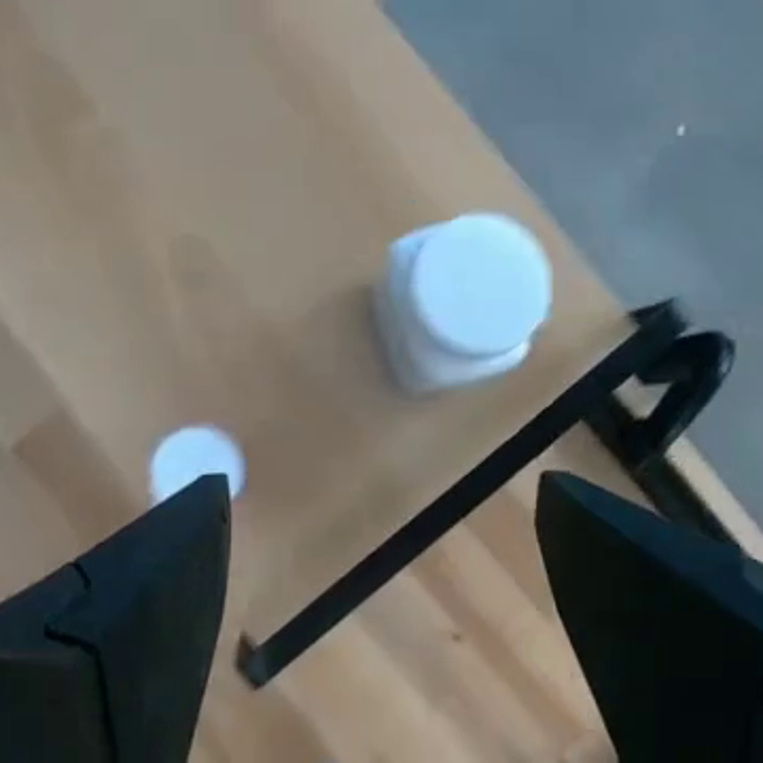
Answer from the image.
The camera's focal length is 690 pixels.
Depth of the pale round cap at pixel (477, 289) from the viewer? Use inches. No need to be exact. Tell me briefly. The pale round cap at pixel (477, 289) has a depth from the camera of 7 inches.
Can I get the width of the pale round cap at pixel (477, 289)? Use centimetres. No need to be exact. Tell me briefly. To grasp the pale round cap at pixel (477, 289), the gripper must open about 4 centimetres.
